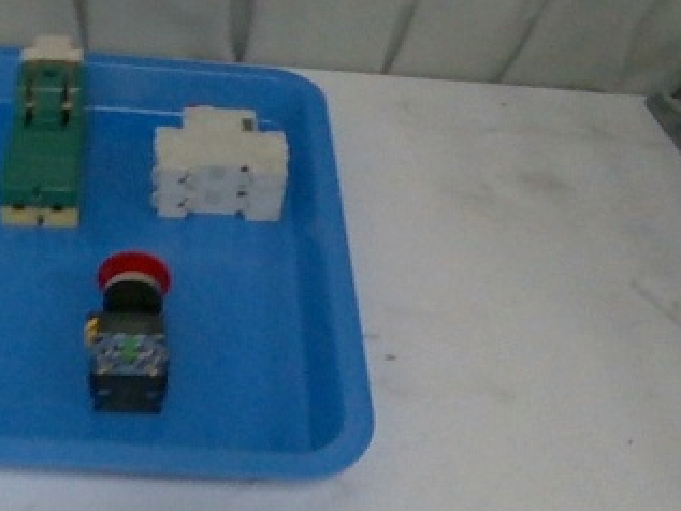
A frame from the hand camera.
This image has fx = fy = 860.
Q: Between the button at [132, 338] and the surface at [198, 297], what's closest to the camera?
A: the button at [132, 338]
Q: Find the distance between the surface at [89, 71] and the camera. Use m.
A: 0.569 metres
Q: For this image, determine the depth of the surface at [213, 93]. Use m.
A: 0.588 metres
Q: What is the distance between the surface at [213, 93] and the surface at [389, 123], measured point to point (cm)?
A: 12.7 centimetres
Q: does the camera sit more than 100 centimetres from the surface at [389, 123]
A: nope
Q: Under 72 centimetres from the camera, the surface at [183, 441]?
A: yep
